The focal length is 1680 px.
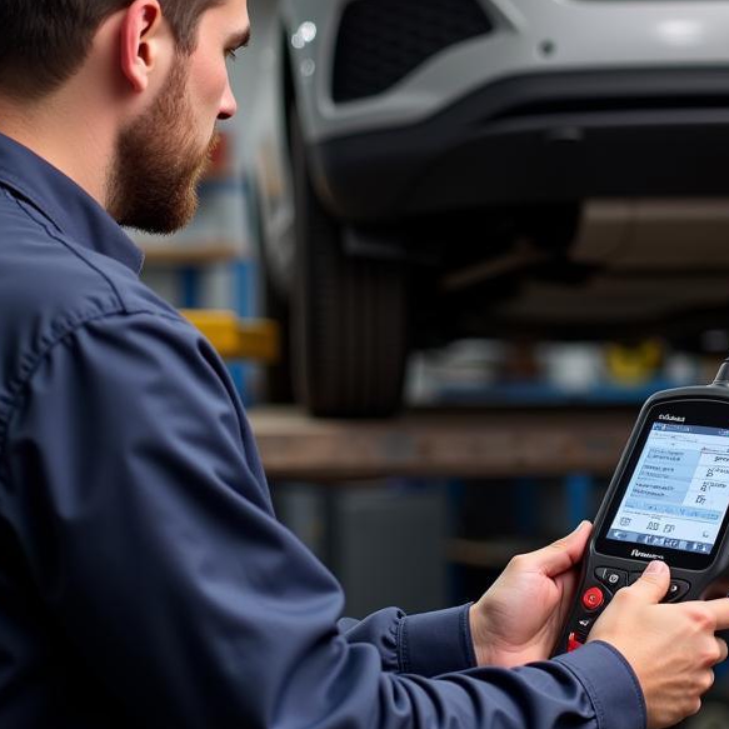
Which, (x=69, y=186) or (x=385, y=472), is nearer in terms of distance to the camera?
(x=69, y=186)

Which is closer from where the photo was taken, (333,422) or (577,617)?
(577,617)

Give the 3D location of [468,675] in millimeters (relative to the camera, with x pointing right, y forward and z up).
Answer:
(70, 1145, -211)

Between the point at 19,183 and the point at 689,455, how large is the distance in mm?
599

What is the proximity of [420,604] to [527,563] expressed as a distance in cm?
635

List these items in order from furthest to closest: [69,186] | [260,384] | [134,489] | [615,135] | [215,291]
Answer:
1. [215,291]
2. [260,384]
3. [615,135]
4. [69,186]
5. [134,489]

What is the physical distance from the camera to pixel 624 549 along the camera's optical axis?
4.52 ft

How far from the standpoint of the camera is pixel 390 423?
278cm

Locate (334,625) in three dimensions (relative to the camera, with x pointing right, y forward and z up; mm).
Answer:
(-19, 1056, -163)

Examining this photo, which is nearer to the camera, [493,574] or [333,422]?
[333,422]

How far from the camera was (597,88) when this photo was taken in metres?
2.50

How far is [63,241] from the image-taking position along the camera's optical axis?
3.62 ft

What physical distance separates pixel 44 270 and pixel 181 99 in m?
0.23

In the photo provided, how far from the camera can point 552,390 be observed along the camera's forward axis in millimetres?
7851

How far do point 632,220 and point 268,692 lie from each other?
1727 millimetres

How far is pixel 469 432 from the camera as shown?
270 centimetres

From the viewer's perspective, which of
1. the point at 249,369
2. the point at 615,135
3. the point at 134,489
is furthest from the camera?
the point at 249,369

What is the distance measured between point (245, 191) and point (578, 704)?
12.5 ft

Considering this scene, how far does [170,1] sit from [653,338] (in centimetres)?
319

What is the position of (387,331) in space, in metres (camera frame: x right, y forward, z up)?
(0.04, 2.81, 0.05)

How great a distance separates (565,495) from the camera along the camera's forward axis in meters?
7.61

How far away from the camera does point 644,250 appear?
9.01 ft

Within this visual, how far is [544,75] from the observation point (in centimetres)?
251
